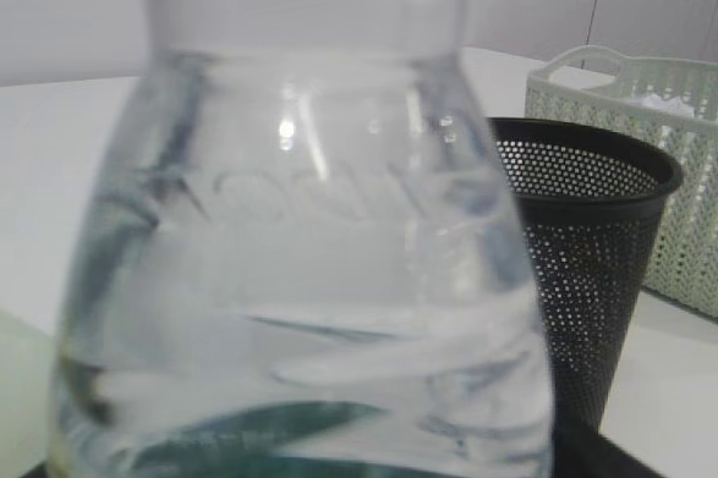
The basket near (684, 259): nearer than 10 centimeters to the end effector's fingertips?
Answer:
No.
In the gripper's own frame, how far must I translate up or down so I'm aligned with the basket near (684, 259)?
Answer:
Down by 2.8 centimeters.
